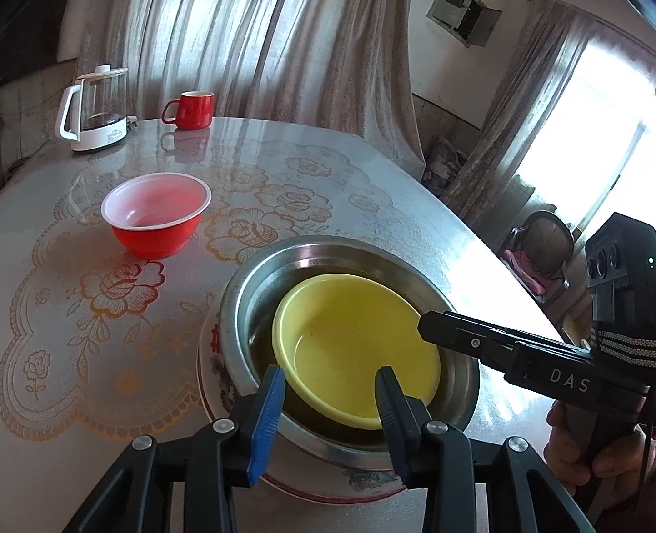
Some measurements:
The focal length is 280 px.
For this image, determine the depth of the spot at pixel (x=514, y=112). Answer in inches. Approx. 64.2 in.
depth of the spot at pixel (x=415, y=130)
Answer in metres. Approx. 1.795 m.
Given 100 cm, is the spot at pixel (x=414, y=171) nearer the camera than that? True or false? False.
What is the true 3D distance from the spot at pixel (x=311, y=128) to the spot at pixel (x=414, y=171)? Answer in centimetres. Approx. 145.8 cm.
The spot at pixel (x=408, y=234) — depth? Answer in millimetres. Approx. 428 mm.
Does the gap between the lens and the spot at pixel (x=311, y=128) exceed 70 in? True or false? False.
